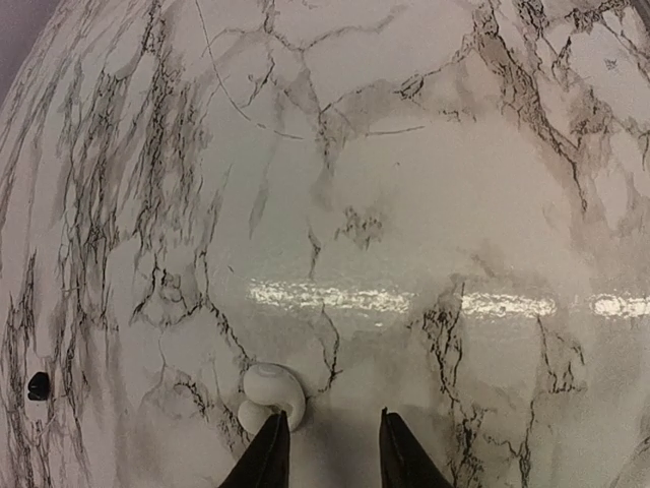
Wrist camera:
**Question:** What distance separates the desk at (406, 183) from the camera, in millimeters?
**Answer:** About 117 mm from the camera.

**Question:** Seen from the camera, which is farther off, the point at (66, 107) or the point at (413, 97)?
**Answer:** I think the point at (66, 107).

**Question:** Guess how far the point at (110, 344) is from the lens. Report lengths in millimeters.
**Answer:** The camera is 144 mm from the point at (110, 344).

